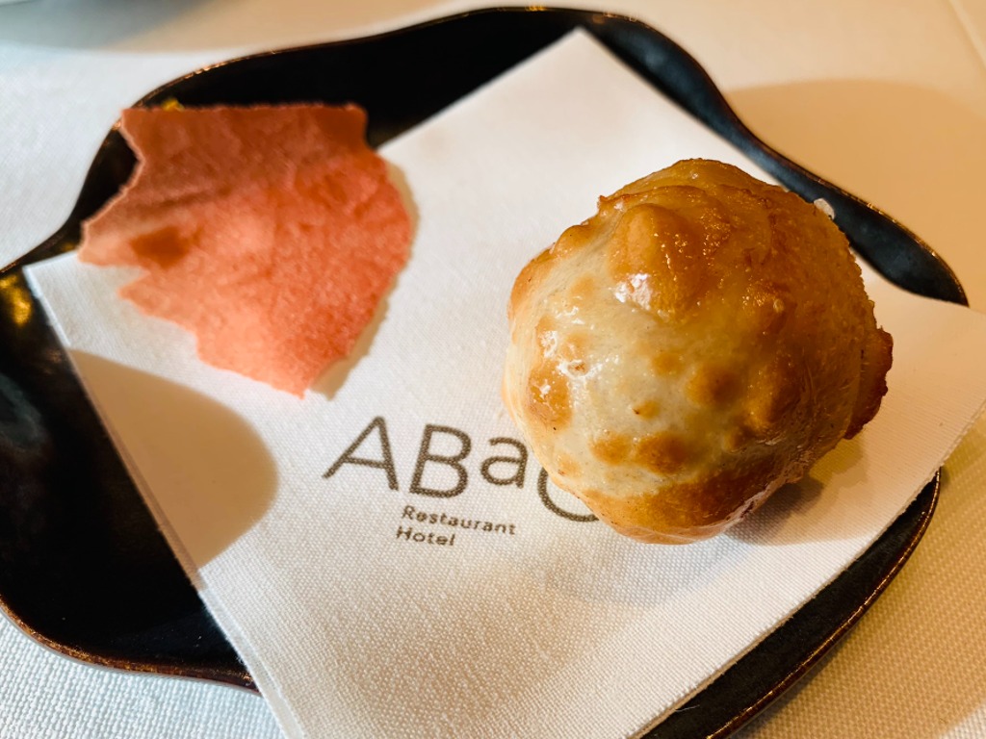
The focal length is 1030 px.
How wide is the crispy pink cracker at [256, 233], for grasping purposes? Round it.
5 cm
I'm about to grab the golden brown bread roll at [692, 352]. How wide is it? Round it.
5 cm
